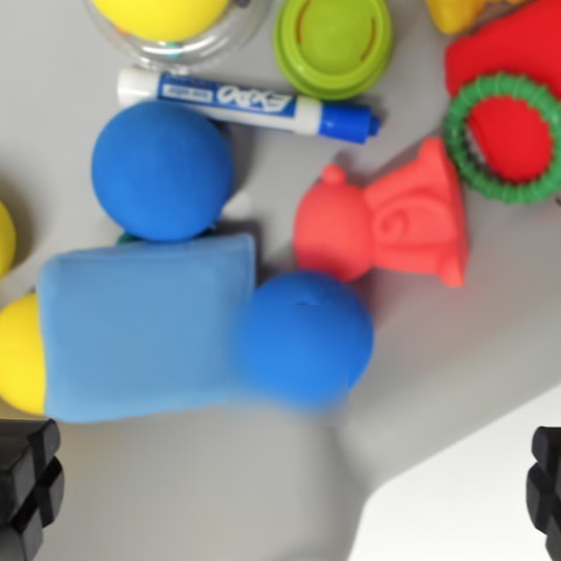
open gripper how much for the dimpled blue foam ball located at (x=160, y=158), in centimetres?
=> 5.9 cm
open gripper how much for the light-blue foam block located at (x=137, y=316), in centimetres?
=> 8.0 cm
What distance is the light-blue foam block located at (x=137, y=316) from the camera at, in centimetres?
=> 25.9 cm
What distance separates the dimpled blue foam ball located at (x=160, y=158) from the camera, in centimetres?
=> 24.3 cm
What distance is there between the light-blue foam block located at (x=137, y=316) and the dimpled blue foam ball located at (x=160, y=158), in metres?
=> 0.069 m
